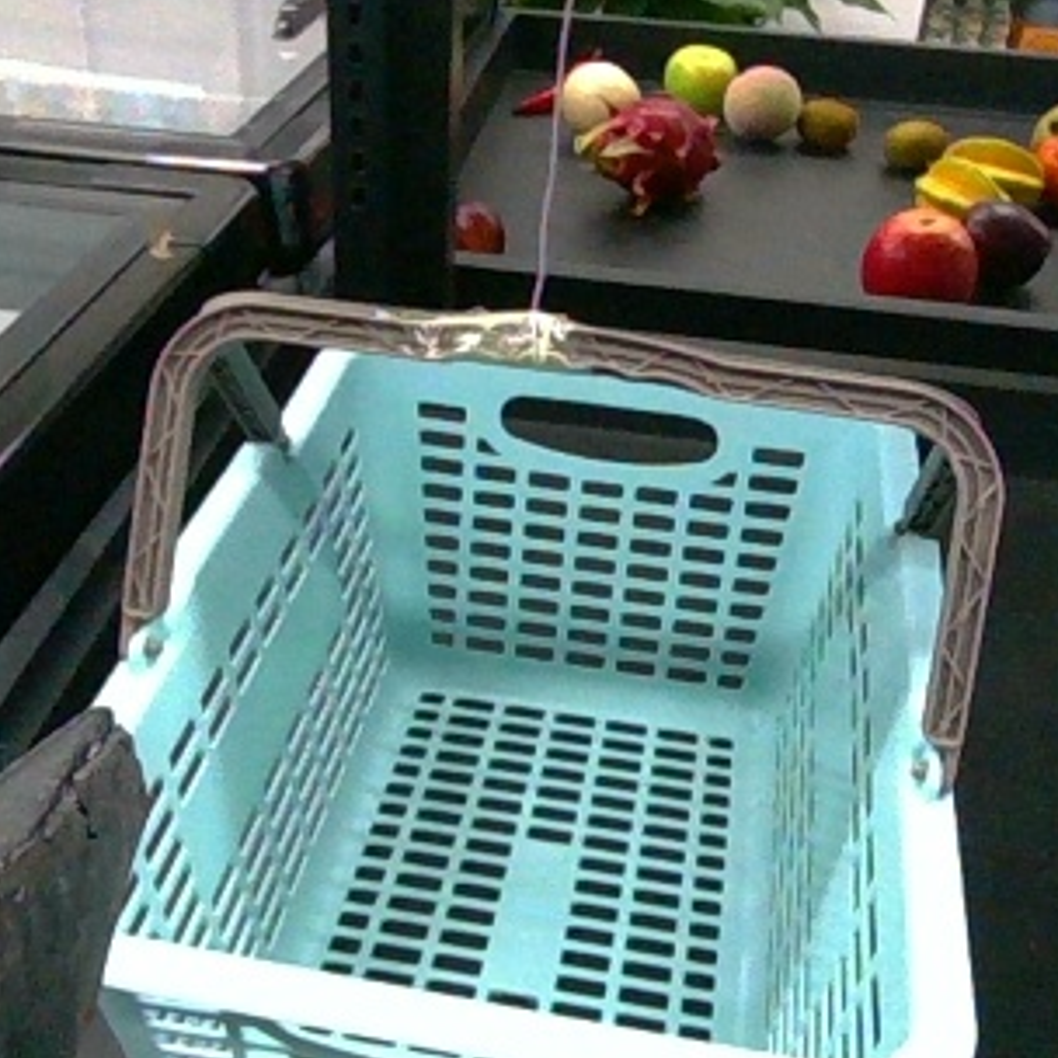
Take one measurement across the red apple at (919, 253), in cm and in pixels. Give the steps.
Real size ≈ 9.1 cm
Opposite edges: (869, 249), (977, 258)
Size in the image = √((977 - 869)² + (258 - 249)²) = 108 px
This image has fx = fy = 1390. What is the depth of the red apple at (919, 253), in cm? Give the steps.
Depth = focal length × real size / size in the image = 1390 × 9.1 / 108 = 117.1 cm
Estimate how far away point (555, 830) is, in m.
0.69
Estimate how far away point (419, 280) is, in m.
1.04
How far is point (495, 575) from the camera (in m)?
0.76
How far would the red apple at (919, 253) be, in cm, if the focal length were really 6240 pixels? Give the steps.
Depth = focal length × real size / size in the image = 6240 × 9.1 / 108 = 525.8 cm
